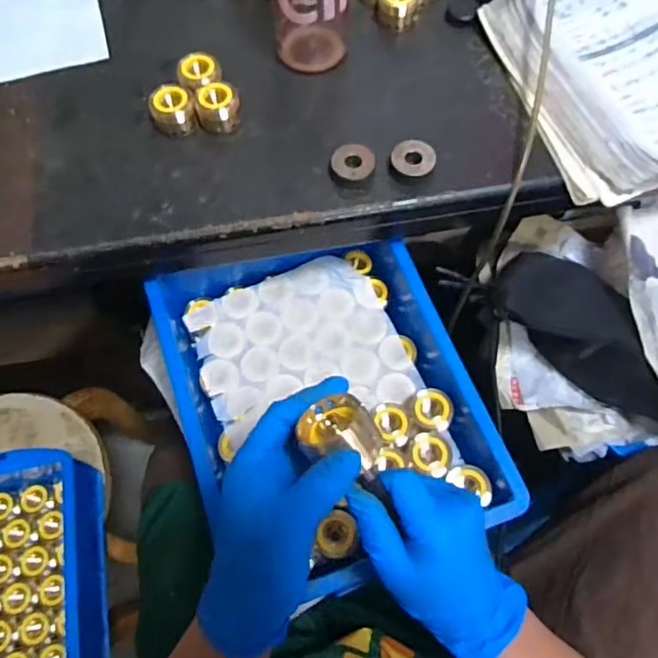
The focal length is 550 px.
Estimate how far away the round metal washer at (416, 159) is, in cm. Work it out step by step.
Edge pixels: (390, 158), (436, 158)
Actual size ≈ 4.3 cm
Size in the image = 436 - 390 = 46 px
Depth = focal length * actual size / size in the image = 550 * 4.3 / 46 = 51.4 cm
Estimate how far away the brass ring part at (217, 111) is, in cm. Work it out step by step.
Edge pixels: (218, 81), (218, 134)
Actual size ≈ 5.1 cm
Size in the image = 134 - 81 = 53 px
Depth = focal length * actual size / size in the image = 550 * 5.1 / 53 = 52.9 cm
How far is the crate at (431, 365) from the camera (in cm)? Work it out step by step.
Edge pixels: (217, 265), (357, 587)
Actual size ≈ 34.6 cm
Size in the image = sqrt((357 - 217)^2 + (587 - 265)^2) = 351 px
Depth = focal length * actual size / size in the image = 550 * 34.6 / 351 = 54.2 cm
